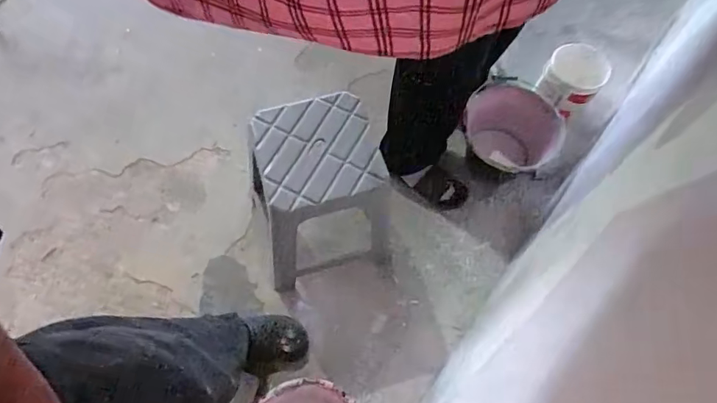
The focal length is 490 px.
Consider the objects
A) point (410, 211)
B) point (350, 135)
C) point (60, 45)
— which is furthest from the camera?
point (60, 45)

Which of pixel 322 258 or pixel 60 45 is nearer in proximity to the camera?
pixel 322 258

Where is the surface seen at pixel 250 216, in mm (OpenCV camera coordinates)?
(-320, 45, 1433)

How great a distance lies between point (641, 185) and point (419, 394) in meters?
0.751

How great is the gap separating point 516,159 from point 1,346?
1512mm

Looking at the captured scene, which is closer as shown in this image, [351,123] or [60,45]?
[351,123]

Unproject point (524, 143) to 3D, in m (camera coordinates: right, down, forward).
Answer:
(0.528, -0.188, 1.583)

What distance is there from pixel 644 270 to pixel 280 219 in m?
0.891

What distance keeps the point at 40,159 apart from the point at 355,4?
149.8 centimetres

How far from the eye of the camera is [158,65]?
65.73 inches

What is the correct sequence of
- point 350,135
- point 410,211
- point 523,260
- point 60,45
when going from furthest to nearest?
1. point 60,45
2. point 410,211
3. point 523,260
4. point 350,135

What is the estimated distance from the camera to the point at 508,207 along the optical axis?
160.9 centimetres

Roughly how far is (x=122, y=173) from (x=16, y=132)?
476 millimetres

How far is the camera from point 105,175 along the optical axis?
4.960 ft

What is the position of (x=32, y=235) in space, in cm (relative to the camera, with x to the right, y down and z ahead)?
(-97.0, 10.3, 140.5)

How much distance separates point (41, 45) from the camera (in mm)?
1638

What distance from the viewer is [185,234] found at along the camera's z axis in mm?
1437

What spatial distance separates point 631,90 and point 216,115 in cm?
139.2

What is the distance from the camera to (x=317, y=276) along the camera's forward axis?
1.401 metres

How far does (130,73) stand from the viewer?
1.682m

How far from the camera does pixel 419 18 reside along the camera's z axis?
57.9cm

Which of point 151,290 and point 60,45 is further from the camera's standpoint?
point 60,45

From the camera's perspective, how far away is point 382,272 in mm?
1407
